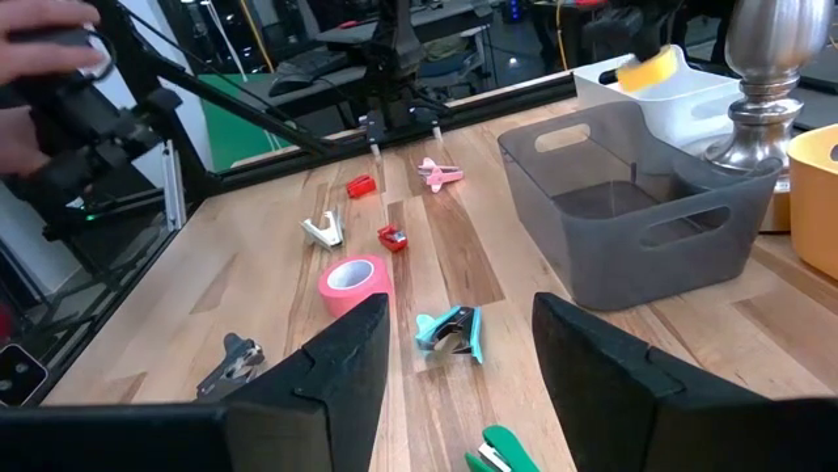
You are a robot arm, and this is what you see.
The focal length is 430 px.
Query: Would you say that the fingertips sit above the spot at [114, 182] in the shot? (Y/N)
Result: N
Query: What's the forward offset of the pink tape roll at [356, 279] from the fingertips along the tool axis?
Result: 25.0 centimetres
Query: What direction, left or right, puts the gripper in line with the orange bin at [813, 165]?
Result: Right
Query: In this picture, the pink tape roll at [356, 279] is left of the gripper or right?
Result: Left
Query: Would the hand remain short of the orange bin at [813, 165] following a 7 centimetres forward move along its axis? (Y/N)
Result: Y
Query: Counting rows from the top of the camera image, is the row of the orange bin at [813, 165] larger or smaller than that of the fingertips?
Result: Smaller
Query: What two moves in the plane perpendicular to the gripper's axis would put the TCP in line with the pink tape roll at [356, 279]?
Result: 7.5 centimetres to the left, 11.6 centimetres down
